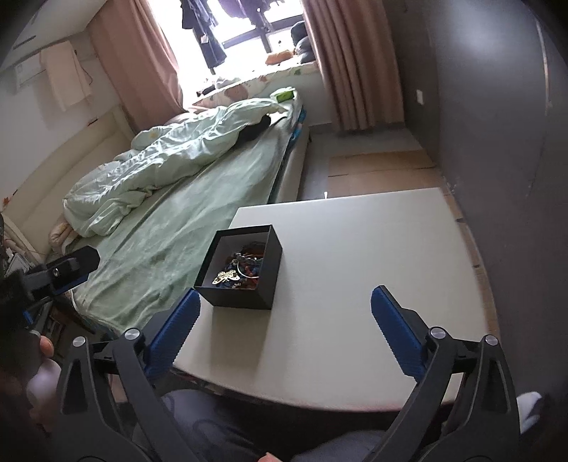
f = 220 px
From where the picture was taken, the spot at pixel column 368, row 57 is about 1.122 m away.
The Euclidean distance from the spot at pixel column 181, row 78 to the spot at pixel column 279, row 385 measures 2.246 m.
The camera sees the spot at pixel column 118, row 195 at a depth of 0.805 m.
